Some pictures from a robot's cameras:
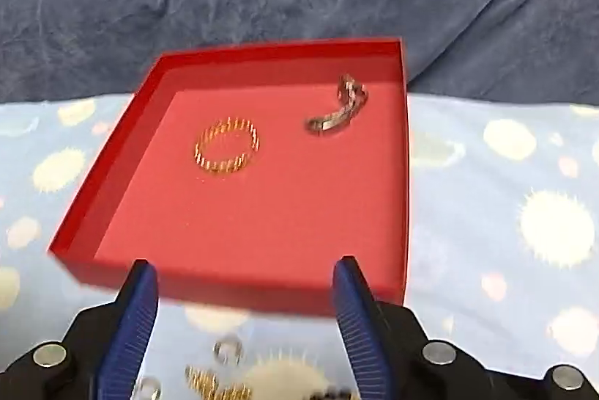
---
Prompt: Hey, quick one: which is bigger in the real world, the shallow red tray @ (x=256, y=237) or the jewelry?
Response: the shallow red tray

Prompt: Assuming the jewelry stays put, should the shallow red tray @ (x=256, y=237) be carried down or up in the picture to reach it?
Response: up

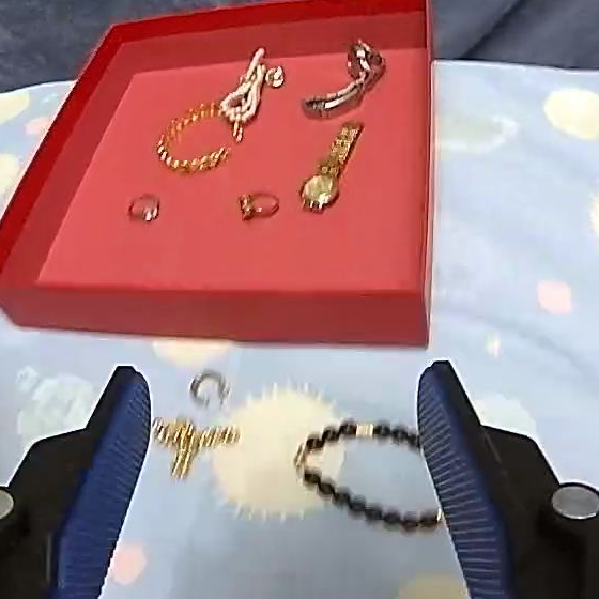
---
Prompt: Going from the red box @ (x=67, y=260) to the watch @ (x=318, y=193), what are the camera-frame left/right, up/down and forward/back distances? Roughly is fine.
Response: right 154 millimeters, then up 41 millimeters, then back 19 millimeters

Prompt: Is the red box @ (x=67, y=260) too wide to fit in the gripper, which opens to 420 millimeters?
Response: no

